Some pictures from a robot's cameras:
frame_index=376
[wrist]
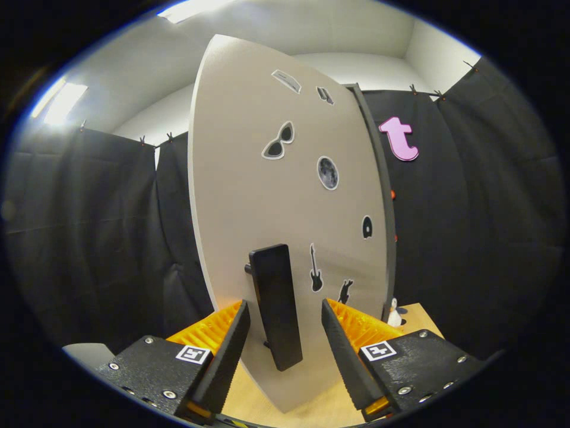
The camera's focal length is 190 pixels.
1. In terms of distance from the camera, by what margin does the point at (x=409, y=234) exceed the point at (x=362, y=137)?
496 millimetres
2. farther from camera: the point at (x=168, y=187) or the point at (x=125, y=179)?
The point at (x=168, y=187)
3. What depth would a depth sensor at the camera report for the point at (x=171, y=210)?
1071 millimetres
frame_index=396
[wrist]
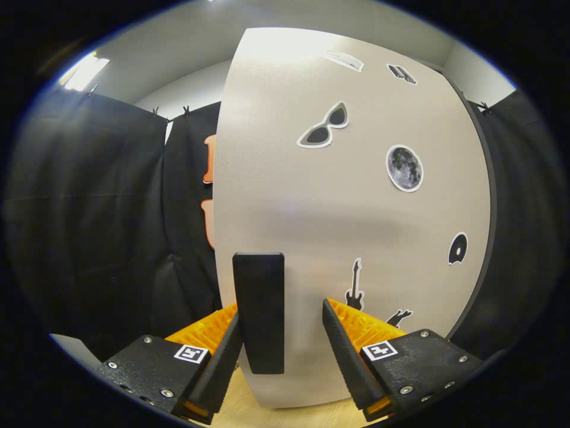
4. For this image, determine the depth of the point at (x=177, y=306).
812 millimetres
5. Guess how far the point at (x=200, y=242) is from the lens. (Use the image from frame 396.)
862 millimetres
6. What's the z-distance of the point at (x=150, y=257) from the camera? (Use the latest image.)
790 millimetres
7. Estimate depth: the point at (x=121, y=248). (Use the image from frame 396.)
658 millimetres
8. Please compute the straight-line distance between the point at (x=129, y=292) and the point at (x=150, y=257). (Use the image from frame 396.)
244 millimetres
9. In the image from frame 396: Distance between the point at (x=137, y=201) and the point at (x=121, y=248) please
285 millimetres
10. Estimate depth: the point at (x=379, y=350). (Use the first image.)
59 millimetres
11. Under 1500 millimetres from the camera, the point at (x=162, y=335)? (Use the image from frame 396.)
Yes
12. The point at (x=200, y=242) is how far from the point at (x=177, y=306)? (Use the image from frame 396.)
448 millimetres
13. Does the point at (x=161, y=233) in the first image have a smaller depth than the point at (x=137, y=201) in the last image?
No
